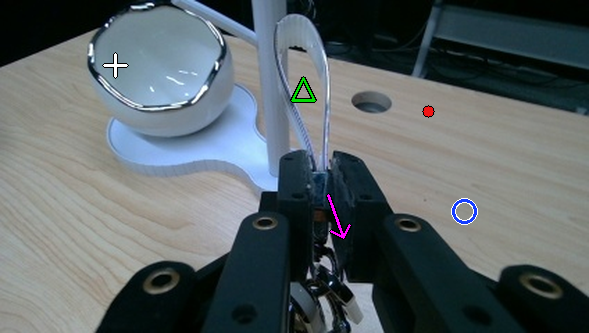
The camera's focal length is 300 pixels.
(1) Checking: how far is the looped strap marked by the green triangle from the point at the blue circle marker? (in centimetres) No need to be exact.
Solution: Looks like 24 cm.
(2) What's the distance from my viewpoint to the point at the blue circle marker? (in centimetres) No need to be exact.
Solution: Looks like 26 cm.
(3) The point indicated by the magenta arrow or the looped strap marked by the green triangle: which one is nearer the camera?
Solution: The point indicated by the magenta arrow, by the look of it.
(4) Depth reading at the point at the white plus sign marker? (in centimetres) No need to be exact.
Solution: I'd estimate 30 cm.
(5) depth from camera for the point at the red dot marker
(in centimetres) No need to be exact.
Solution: About 36 cm from the camera.
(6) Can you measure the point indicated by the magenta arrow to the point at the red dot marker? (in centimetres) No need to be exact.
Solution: Around 33 cm, point to point.
